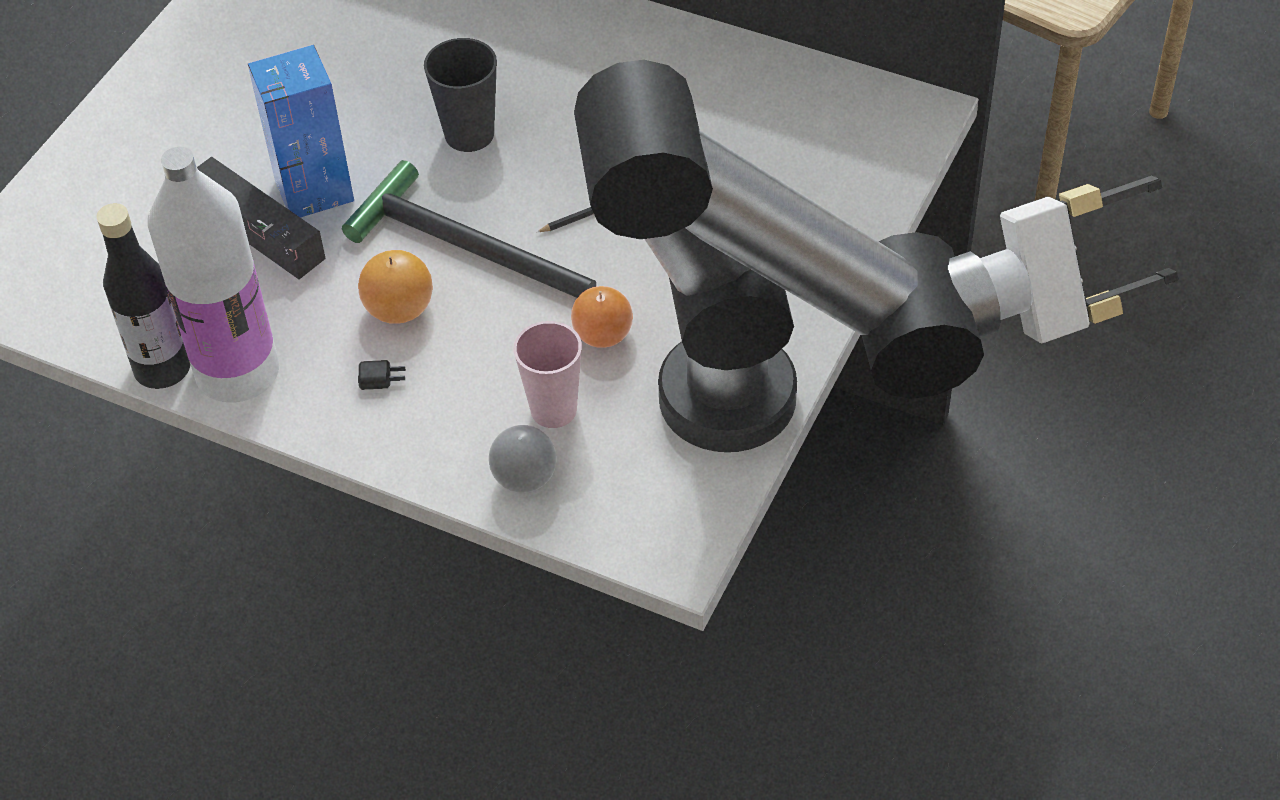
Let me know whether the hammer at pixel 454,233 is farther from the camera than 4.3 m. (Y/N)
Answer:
N.
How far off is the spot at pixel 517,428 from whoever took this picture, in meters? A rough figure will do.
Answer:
2.1
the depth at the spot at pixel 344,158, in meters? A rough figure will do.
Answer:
2.3
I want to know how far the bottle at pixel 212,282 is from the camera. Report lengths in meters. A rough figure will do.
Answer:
2.1
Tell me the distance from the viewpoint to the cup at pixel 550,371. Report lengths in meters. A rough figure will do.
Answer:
2.1
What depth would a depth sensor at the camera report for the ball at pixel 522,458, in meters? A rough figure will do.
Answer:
2.1
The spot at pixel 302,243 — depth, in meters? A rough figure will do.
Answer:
2.3
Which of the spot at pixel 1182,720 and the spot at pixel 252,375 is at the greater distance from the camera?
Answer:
spot at pixel 1182,720
